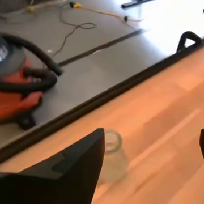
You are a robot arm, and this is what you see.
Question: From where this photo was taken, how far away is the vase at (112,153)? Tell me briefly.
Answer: Approximately 0.262 metres.

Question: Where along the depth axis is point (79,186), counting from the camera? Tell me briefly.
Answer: It's about 0.072 metres away.

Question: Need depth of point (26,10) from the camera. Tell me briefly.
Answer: Maybe 2.608 metres.

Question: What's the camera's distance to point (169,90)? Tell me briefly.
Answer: Maybe 0.458 metres.

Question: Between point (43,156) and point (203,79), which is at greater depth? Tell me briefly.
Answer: point (203,79)

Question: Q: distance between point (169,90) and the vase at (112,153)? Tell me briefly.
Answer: Estimated: 0.273 metres.

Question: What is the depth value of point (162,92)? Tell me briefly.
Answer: It's about 0.457 metres away.

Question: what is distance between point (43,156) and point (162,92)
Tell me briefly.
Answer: It comes to 0.306 metres.

